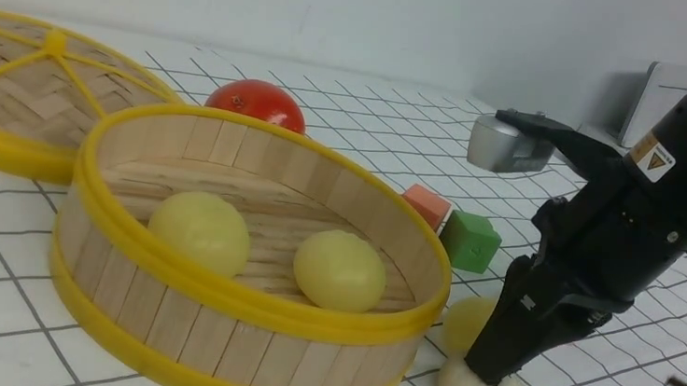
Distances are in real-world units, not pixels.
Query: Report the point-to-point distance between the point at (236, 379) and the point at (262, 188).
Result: 19.0 centimetres
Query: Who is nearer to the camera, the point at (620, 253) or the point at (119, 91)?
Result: the point at (620, 253)
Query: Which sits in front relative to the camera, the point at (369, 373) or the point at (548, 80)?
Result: the point at (369, 373)
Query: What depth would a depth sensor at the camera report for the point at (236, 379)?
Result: 40.5 centimetres
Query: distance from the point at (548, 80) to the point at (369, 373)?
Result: 99.4 centimetres
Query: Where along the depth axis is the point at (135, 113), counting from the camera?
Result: 50.9 centimetres
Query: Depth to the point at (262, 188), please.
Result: 57.1 centimetres
